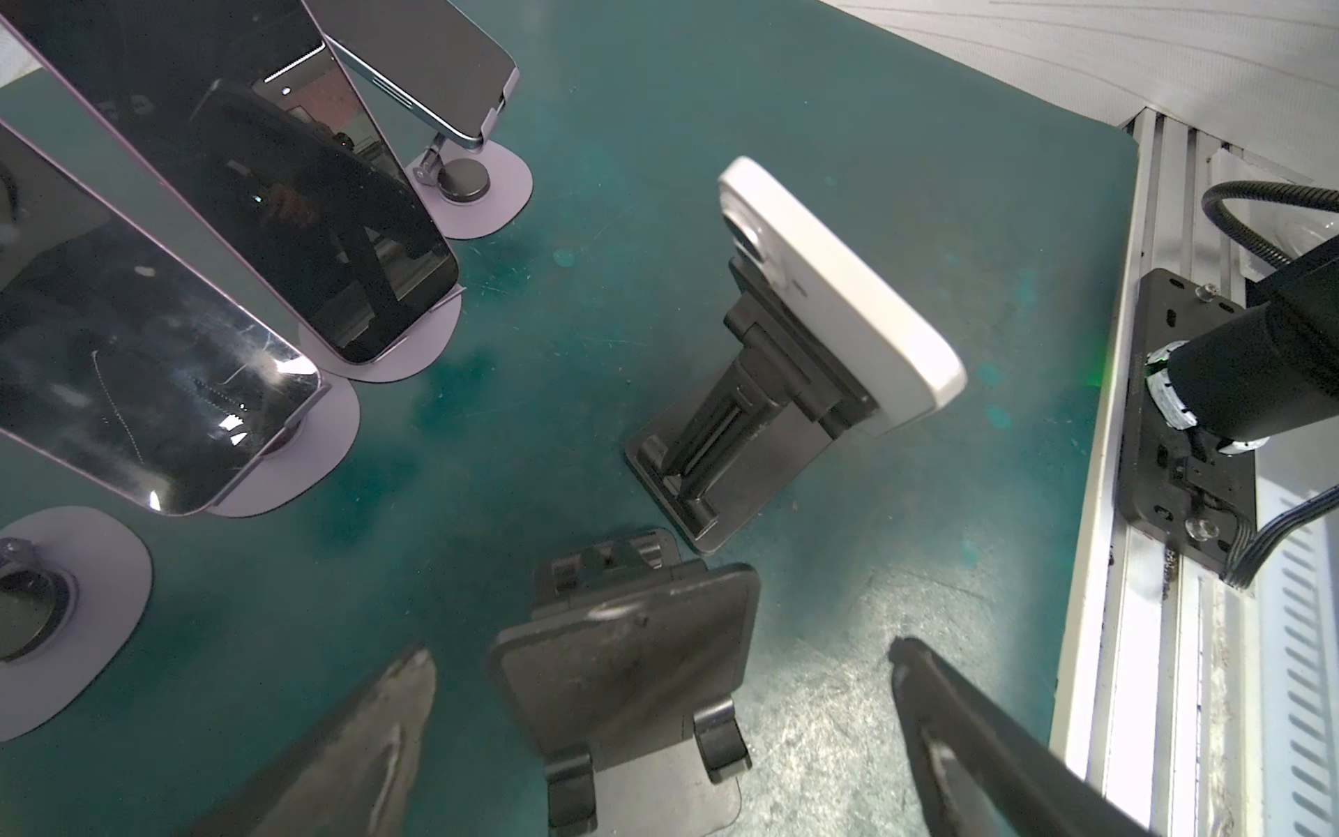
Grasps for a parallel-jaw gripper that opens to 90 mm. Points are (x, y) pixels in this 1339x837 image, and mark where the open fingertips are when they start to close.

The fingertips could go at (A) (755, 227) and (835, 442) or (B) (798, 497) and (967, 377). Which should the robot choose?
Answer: B

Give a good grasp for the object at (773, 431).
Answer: [[680, 223], [895, 499]]

